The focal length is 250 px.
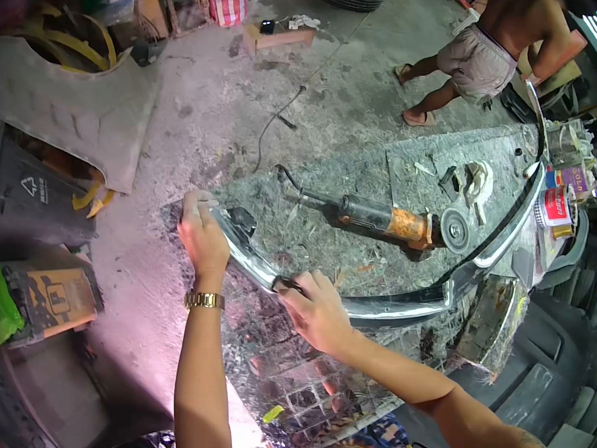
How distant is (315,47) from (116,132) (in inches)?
56.61

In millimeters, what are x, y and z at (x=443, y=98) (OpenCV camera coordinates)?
(869, -757, 1131)

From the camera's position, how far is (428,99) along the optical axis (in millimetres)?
1249

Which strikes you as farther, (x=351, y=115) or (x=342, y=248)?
(x=351, y=115)

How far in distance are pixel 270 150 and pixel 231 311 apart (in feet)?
3.504

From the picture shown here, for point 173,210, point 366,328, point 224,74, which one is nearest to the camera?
point 173,210

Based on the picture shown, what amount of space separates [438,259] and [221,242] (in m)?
0.485

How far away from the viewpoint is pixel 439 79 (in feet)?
5.544

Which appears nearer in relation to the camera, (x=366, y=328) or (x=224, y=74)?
(x=366, y=328)

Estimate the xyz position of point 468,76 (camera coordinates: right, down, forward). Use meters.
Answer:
(0.854, -0.748, 0.833)

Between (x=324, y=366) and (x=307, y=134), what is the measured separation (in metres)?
1.223

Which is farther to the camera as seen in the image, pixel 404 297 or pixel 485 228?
pixel 485 228

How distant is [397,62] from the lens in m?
1.533

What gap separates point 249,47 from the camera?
4.308ft

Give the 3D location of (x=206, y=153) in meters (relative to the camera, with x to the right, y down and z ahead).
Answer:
(-0.509, -0.392, 1.251)

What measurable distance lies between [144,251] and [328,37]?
6.557 feet

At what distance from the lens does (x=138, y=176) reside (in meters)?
1.166

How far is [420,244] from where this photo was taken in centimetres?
44.2

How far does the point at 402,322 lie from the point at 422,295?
0.066 metres

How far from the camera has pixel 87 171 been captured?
115.6 cm

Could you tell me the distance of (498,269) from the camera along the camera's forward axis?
0.577m

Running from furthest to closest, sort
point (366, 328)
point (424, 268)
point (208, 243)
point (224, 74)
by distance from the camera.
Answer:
point (224, 74) → point (424, 268) → point (366, 328) → point (208, 243)

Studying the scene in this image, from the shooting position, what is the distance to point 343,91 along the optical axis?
1.438m
